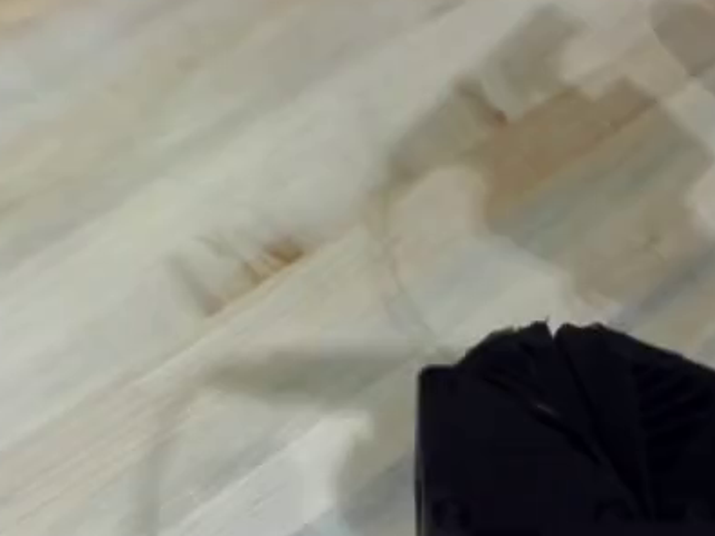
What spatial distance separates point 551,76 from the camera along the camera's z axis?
0.453 m

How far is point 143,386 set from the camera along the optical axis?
15.94 inches

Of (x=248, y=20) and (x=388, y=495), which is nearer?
(x=388, y=495)

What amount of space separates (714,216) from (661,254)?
0.048 metres

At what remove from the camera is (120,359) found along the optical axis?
0.408 m

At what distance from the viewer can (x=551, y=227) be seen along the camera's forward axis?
17.02 inches

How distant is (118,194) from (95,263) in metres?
0.046

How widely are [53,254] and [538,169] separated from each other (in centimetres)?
31.4

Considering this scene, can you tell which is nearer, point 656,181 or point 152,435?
point 152,435

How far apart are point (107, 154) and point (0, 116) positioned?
0.228 ft

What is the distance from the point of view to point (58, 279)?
41.5 cm

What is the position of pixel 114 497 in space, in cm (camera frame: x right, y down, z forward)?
(-14.2, 13.4, 39.2)

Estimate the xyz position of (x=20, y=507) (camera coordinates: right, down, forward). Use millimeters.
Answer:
(-194, 139, 390)

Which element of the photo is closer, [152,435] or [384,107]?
[152,435]

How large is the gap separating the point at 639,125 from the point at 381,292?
8.49 inches

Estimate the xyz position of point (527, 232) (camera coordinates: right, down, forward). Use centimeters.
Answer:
(11.3, -2.3, 43.1)

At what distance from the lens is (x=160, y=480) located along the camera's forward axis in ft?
1.295

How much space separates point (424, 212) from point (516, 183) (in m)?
0.066

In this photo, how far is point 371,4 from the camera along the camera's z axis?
0.457 m

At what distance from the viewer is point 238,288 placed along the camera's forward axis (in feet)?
1.372

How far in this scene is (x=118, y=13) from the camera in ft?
1.471
